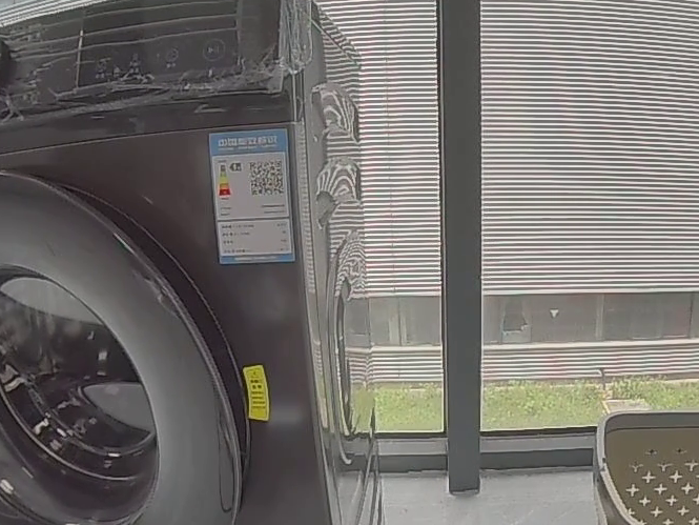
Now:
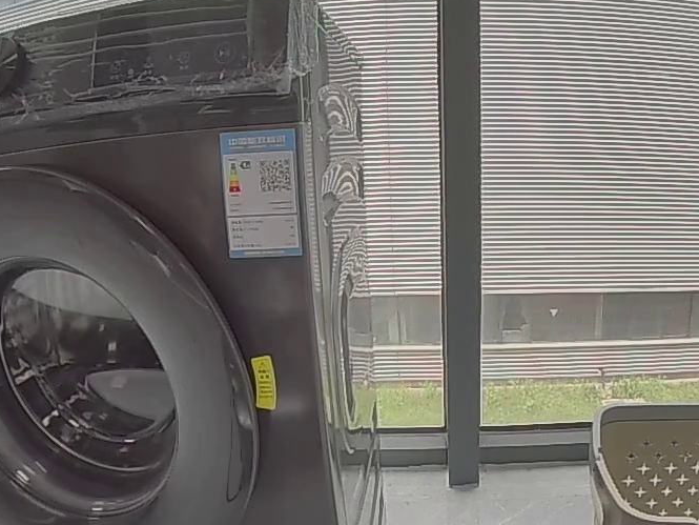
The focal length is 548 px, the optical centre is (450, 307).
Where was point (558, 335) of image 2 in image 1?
[559, 335]
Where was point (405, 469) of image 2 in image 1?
[404, 475]
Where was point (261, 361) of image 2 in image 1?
[253, 370]
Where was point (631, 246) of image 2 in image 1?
[632, 249]
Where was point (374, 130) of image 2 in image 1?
[374, 131]
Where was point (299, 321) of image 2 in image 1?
[292, 327]
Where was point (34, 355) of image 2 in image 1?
[23, 362]
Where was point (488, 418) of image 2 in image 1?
[488, 421]
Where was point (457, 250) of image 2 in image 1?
[457, 251]
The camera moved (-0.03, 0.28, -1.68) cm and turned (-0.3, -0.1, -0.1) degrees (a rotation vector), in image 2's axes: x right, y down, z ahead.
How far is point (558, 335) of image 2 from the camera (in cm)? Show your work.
Match in image 1: (559, 335)
Lens distortion: small
Without the rotation = (559, 335) rotated by (0.3, 0.1, 0.1) degrees = (560, 332)
Shift in y = 332 - 335 = -3 px, too small to triangulate
Depth: about 116.0 cm
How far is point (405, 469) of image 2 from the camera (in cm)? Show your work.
Match in image 1: (404, 475)
Lens distortion: small
Without the rotation = (404, 475) rotated by (0.3, 0.1, 0.1) degrees = (405, 472)
Shift in y = 472 - 469 = 3 px, too small to triangulate
Depth: about 118.3 cm
